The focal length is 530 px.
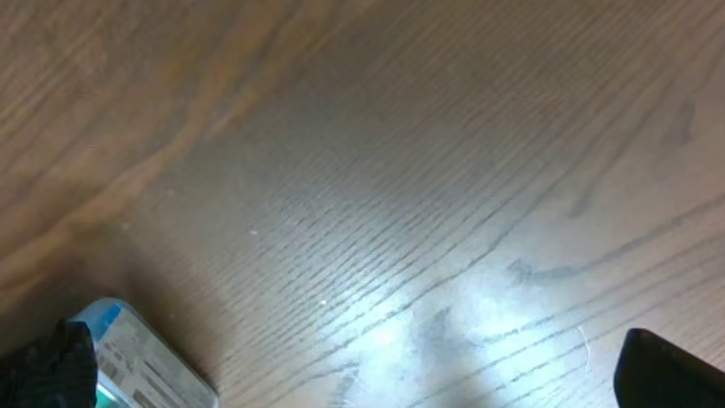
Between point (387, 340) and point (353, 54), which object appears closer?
point (353, 54)

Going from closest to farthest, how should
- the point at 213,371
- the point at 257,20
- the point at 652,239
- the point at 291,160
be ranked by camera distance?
the point at 257,20
the point at 291,160
the point at 652,239
the point at 213,371

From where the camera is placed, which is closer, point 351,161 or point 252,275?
point 351,161

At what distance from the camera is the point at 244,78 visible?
298 mm

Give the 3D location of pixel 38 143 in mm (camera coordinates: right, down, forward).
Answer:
(-195, -36, 310)

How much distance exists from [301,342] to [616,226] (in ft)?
0.712

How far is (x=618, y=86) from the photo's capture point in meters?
0.303

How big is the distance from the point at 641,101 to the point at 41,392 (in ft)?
1.056

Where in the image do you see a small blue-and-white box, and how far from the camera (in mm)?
[150,392], 316 mm

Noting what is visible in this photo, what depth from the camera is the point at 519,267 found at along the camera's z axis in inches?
13.49

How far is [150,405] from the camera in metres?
0.310

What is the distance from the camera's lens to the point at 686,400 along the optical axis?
7.8 cm

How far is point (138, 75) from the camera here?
0.297m

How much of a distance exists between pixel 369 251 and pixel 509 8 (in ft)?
0.542

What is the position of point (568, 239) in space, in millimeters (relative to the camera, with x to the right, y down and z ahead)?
(130, 22, 336)

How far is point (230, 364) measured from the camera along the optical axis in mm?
365

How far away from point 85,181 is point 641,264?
0.353 m

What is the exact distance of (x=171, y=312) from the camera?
1.150 feet
